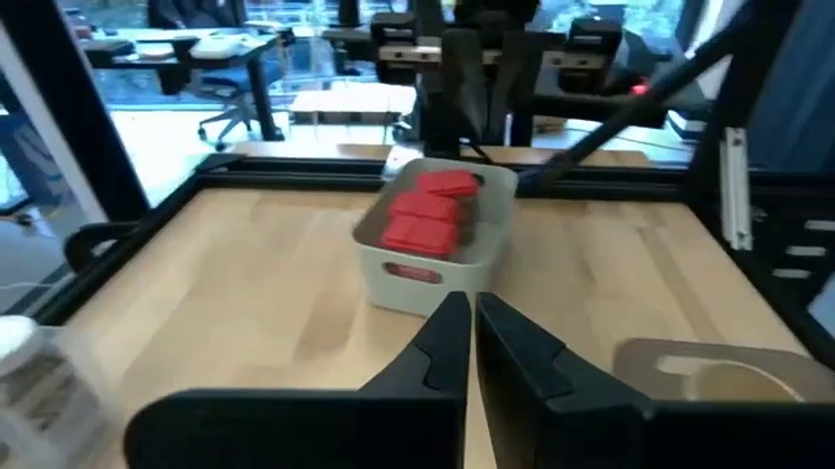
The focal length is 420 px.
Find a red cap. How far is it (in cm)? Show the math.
Position in the image: (450, 183)
Opposite edges: (418, 183), (476, 183)
Span in the image = 476 - 418 = 58 px
Real span ≈ 6.5 cm
Distance from the camera = focal length × real span / span in the image = 420 × 6.5 / 58 = 47.1 cm
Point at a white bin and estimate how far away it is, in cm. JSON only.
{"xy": [401, 293], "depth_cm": 40.4}
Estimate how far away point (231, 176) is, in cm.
63.9
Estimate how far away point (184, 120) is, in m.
3.232
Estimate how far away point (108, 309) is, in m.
0.432
